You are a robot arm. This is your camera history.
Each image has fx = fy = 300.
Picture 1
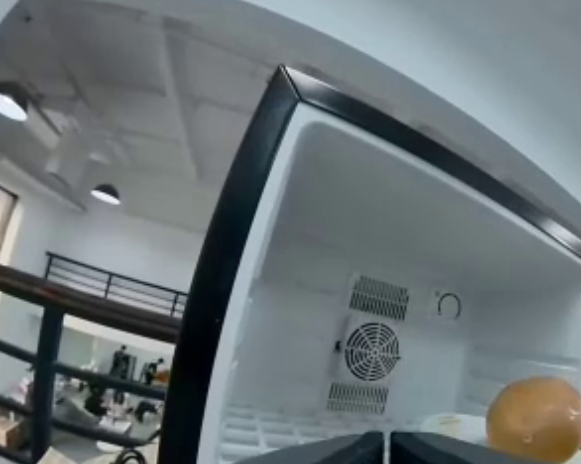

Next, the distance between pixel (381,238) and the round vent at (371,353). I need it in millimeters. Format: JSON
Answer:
{"result_mm": 159}
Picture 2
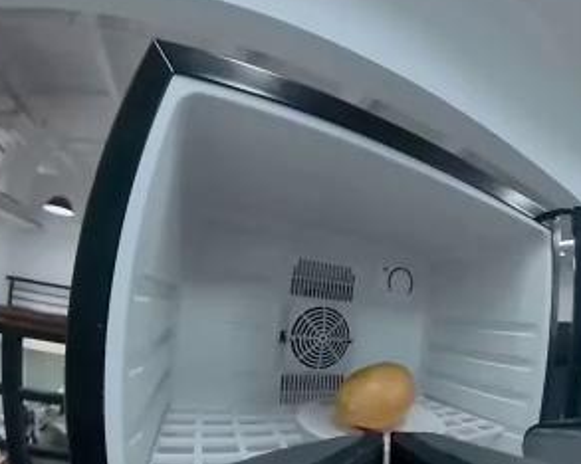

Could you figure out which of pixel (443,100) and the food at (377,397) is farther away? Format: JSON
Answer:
{"result": "pixel (443,100)"}
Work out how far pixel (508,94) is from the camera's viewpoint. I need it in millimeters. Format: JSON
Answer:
{"result_mm": 1513}
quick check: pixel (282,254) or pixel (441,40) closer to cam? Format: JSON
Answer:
{"result": "pixel (282,254)"}
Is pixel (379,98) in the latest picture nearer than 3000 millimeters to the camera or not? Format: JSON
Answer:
{"result": true}
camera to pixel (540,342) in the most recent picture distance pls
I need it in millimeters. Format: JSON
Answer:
{"result_mm": 226}
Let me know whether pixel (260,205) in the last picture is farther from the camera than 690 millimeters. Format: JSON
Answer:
{"result": false}
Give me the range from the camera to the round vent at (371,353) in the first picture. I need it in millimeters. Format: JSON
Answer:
{"result_mm": 367}
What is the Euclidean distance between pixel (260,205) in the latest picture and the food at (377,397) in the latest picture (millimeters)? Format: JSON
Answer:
{"result_mm": 224}
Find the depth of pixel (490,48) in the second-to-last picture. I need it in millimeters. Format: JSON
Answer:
{"result_mm": 1402}
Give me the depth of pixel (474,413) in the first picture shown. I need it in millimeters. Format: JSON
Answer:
{"result_mm": 328}
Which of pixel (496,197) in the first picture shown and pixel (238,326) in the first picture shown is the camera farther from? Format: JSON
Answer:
{"result": "pixel (496,197) in the first picture shown"}
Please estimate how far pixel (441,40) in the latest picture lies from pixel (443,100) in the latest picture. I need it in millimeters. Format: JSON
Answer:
{"result_mm": 437}
